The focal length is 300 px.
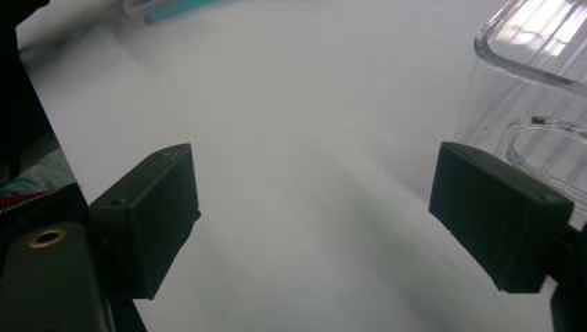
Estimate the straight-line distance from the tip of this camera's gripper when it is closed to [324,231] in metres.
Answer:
0.05

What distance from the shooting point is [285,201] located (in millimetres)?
164

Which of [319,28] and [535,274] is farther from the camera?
[319,28]

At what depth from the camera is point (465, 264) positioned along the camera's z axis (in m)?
0.13

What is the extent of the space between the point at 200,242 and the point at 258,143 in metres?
0.07

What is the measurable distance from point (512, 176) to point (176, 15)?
31.5 cm

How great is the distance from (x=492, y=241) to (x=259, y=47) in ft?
0.68

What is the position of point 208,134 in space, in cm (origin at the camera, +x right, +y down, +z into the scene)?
(-5.7, -2.2, 20.4)

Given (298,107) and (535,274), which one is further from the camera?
(298,107)

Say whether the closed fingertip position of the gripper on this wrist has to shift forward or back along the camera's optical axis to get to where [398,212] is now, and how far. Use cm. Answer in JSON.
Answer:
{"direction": "forward", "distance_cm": 3.2}

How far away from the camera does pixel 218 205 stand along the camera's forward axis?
17.6 centimetres

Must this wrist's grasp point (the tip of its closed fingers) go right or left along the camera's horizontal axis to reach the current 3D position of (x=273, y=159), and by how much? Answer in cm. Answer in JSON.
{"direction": "left", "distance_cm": 2.0}

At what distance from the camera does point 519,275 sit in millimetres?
71

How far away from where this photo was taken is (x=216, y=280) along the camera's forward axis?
0.15m

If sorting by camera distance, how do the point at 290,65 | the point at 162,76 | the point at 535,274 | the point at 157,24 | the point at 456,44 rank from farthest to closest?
the point at 157,24 → the point at 162,76 → the point at 290,65 → the point at 456,44 → the point at 535,274

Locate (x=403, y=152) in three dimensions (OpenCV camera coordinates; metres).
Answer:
(0.059, -0.007, 0.158)

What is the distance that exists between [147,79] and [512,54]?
10.36 inches

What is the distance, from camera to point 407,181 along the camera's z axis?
0.492 feet

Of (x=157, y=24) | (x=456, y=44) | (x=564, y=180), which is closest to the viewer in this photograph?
(x=564, y=180)

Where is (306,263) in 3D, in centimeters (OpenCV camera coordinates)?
(0.7, 4.7, 14.5)

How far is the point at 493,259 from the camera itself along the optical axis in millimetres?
77

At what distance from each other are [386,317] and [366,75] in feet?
0.45

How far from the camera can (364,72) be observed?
0.628 feet

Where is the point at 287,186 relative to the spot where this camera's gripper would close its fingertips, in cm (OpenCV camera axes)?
(-1.2, 0.3, 5.6)

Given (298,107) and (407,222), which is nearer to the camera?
(407,222)

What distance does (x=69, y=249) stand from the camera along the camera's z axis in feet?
0.20

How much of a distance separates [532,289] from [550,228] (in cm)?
1.6
